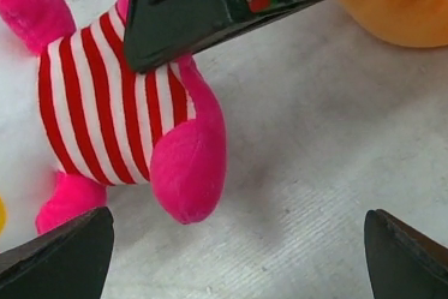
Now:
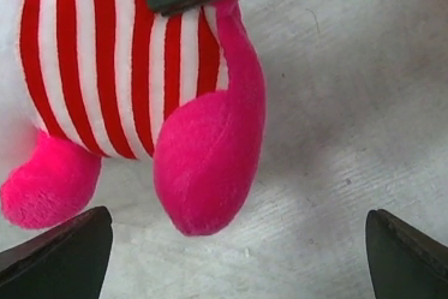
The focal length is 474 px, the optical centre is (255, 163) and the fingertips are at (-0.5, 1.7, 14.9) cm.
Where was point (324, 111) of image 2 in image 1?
[257, 154]
